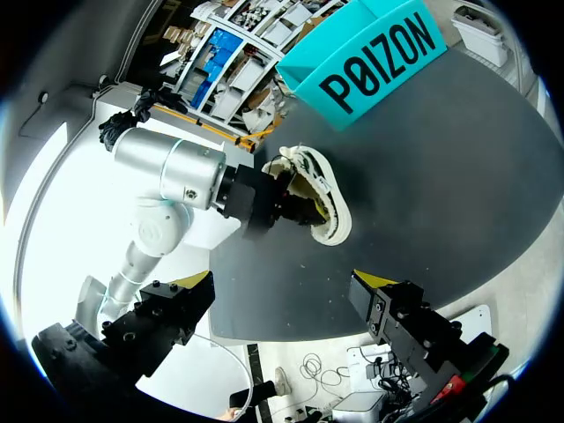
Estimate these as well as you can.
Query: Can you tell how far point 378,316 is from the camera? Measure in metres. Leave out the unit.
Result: 0.071
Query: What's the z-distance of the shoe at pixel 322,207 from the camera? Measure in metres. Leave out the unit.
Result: 0.331
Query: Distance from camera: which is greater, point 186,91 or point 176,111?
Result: point 186,91
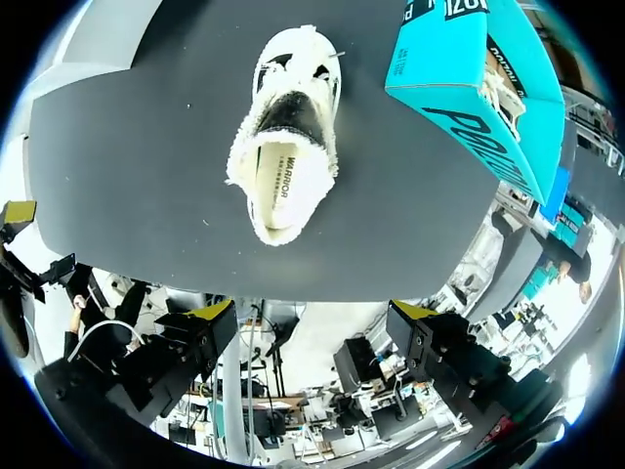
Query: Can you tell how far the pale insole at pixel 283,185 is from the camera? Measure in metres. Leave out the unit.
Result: 0.246
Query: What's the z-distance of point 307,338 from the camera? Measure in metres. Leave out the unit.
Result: 1.860
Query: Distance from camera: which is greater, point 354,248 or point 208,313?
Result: point 354,248
